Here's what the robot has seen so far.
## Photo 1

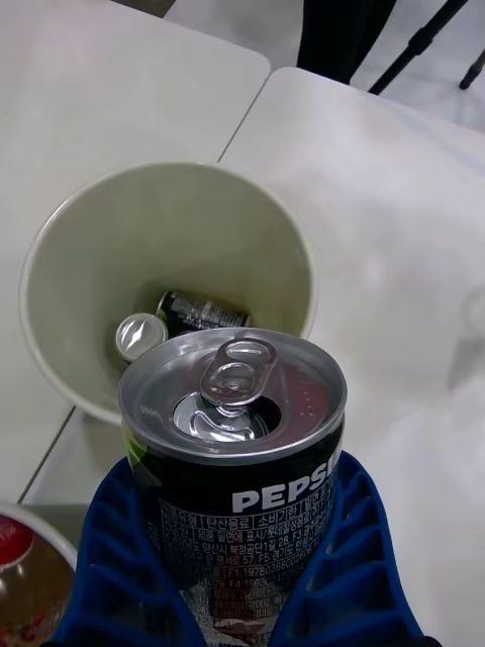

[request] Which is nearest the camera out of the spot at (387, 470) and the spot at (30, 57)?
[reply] spot at (387, 470)
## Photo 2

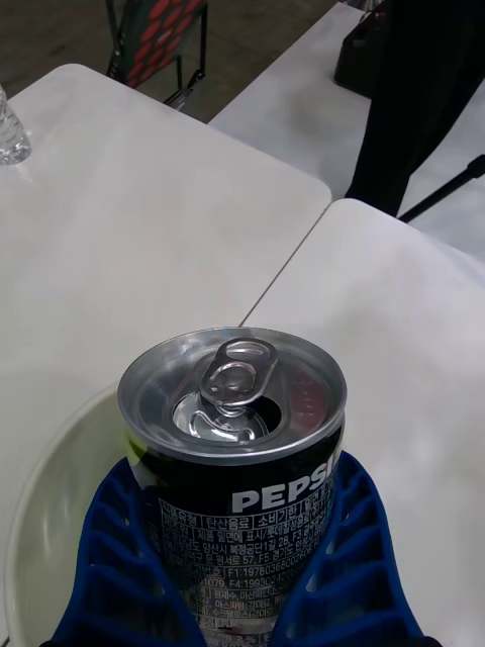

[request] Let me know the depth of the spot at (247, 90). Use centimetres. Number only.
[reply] 195.4
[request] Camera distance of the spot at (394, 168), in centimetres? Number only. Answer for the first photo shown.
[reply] 59.2
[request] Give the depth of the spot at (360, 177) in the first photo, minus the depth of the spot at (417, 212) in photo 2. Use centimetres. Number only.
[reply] -75.0
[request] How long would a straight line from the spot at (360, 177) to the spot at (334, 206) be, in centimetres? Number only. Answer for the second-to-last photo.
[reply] 6.8
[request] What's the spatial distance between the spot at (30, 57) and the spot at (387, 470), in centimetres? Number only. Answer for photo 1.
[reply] 81.7
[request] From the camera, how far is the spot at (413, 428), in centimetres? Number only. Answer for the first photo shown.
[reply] 46.9
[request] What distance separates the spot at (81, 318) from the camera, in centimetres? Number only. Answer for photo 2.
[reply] 52.8
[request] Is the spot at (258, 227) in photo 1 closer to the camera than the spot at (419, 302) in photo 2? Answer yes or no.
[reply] Yes
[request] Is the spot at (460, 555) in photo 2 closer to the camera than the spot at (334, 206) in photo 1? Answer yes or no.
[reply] Yes
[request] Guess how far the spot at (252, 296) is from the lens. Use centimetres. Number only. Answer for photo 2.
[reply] 55.3
